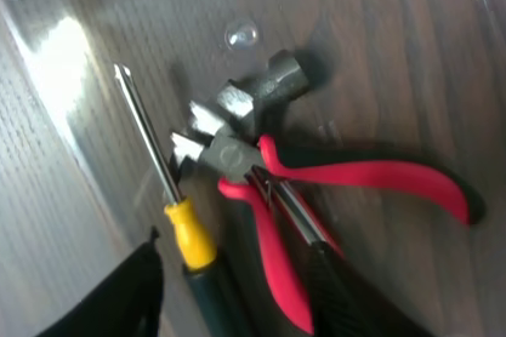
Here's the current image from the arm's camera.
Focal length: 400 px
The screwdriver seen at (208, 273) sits 0.056 m from the gripper's fingertips.
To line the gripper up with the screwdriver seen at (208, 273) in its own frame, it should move 0.009 m to the left and 0.039 m down.
